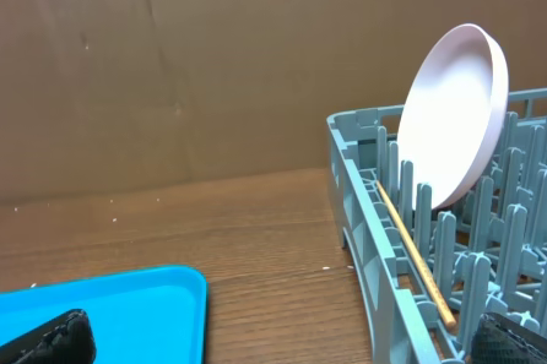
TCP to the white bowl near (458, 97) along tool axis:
33.2 cm.
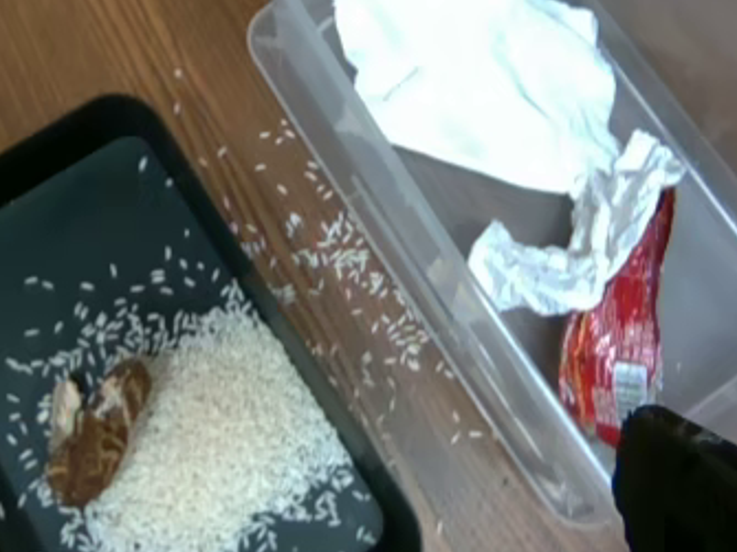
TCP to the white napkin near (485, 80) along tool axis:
30.5 cm.
